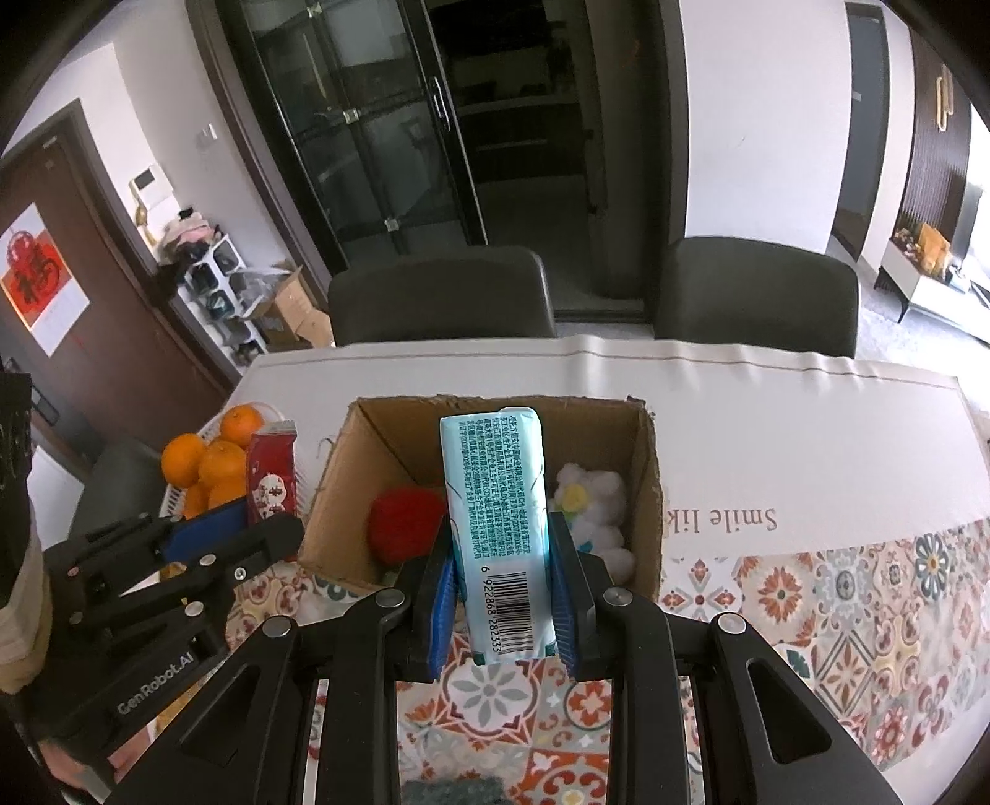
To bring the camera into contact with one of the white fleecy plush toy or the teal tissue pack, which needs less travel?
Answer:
the teal tissue pack
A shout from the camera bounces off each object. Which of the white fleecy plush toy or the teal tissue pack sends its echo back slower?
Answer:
the white fleecy plush toy
